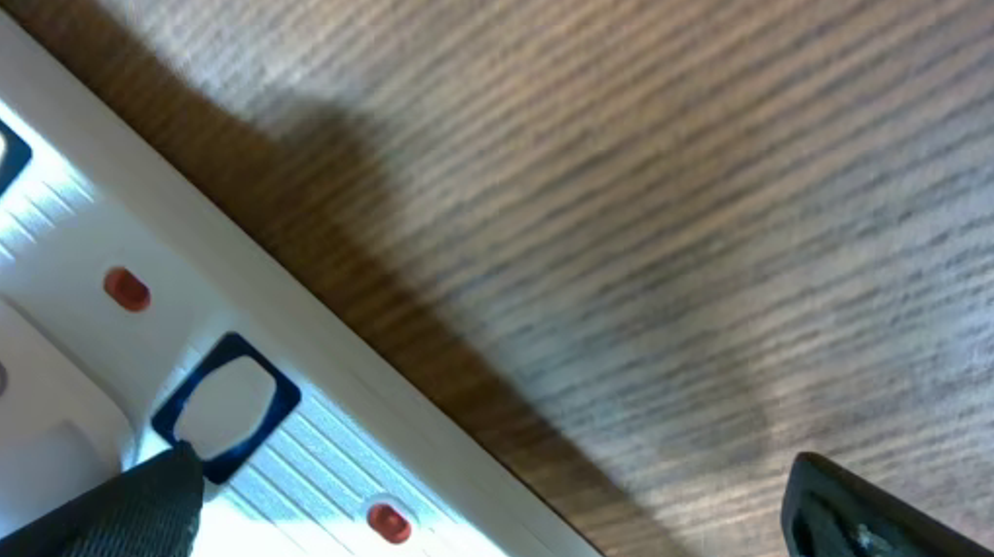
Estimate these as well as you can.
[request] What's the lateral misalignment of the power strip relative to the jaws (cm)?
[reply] left by 6.2 cm
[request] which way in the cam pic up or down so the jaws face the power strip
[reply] up
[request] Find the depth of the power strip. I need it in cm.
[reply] 9.7 cm
